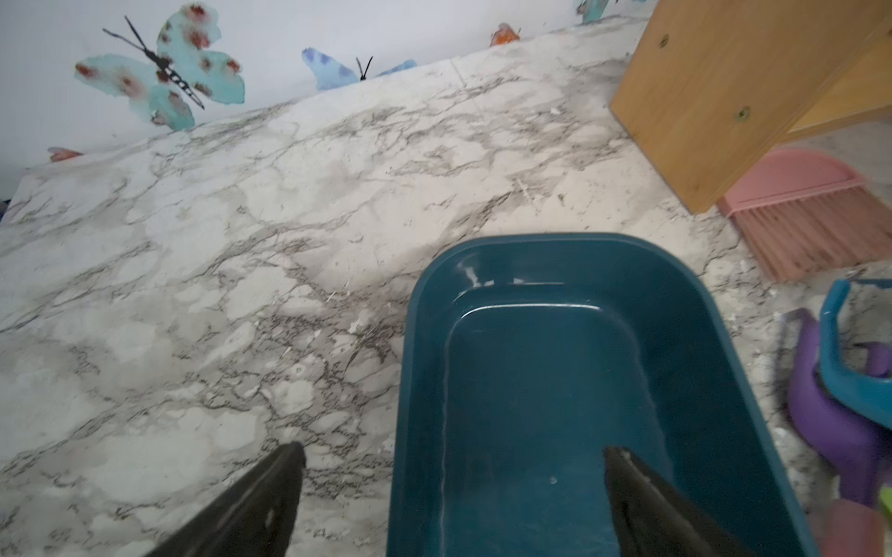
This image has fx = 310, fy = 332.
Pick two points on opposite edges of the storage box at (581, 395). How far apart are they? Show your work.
Real size ≈ 17.6 cm
Opposite edges: (399, 395), (753, 395)
Apparent size = 753 − 399 = 354 px
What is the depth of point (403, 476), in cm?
14.8
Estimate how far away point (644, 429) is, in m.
0.195
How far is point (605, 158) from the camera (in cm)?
30.8
